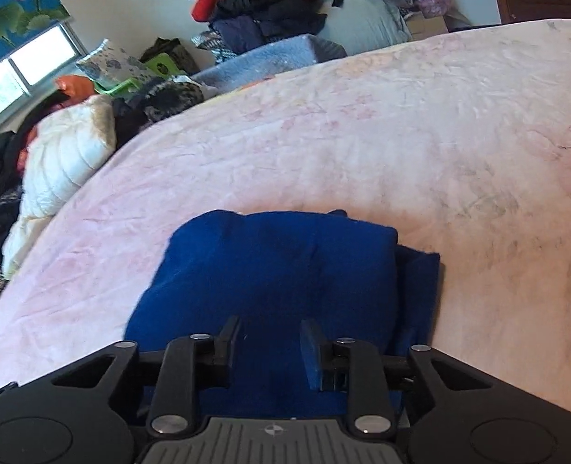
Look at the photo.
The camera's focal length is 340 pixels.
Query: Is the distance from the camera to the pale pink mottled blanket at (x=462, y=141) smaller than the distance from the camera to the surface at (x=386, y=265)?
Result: no
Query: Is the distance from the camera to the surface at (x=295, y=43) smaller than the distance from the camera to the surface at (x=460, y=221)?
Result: no
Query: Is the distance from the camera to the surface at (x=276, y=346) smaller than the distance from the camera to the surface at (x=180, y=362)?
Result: no
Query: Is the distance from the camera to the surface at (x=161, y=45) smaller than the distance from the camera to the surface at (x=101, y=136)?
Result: no
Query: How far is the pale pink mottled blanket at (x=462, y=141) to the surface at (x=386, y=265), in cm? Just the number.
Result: 16.9
